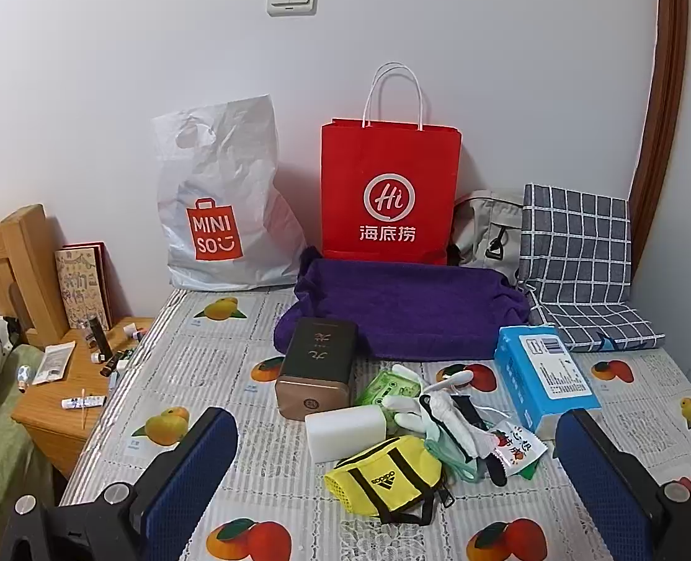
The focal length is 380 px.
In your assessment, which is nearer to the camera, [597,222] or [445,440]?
[445,440]

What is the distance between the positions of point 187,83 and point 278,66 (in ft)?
0.616

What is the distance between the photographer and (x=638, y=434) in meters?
0.367

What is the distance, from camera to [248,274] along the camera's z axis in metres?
0.626

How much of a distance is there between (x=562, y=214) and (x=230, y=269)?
579 mm

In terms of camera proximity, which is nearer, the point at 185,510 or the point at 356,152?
the point at 185,510

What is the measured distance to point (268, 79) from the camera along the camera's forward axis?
64.0 centimetres

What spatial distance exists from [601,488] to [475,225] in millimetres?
646

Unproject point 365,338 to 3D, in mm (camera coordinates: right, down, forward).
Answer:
(25, 76, 503)

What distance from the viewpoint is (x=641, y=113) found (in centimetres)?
61.6

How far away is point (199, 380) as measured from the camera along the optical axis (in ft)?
1.562

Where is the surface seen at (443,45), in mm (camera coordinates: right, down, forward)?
(166, -444, 600)

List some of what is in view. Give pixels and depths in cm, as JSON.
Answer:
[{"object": "red paper bag", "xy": [392, 188], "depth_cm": 61.9}, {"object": "tabletop", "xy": [355, 548], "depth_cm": 28.8}, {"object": "white plastic bag", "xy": [218, 207], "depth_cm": 54.7}, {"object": "checked cushion", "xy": [584, 269], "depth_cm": 61.0}, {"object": "green packet", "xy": [392, 387], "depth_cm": 43.6}, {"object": "blue tissue pack", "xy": [547, 377], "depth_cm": 39.7}]

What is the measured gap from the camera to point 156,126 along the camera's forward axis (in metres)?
0.537

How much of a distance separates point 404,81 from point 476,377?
21.07 inches

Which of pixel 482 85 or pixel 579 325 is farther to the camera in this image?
pixel 482 85

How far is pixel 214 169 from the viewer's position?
1.715 ft

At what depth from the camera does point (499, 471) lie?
0.339 m
